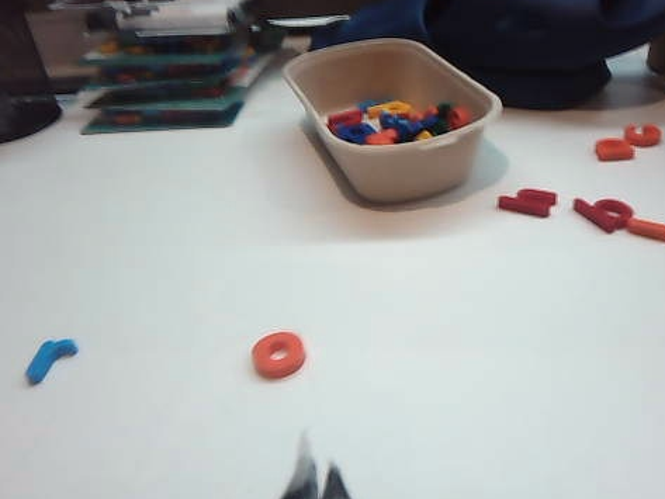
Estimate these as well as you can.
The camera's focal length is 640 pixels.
Q: depth of pixel (369, 58)
[centimetres] A rough figure will do. Write numbers in words.
A: Fifty-one centimetres.
Q: From this vantage point, how far off is the light blue letter at (51, 359), in centimetres? A rough figure will do. Write numbers in words.
A: Thirty-two centimetres.
Q: depth of pixel (76, 412)
[centimetres] A rough figure will do. Write numbers in words.
A: Thirty centimetres.
Q: So how far away from us is pixel (391, 208) in this picture, in centimetres? A rough figure will do. Write numbers in words.
A: Forty centimetres.
Q: the depth at pixel (97, 145), in centimetres? A rough figure will do. Write numbers in words.
A: Fifty-three centimetres.
Q: Along the viewing direction, how far away is pixel (208, 236), in centimetres? A rough figure will do. Write numbers in words.
A: Forty centimetres.
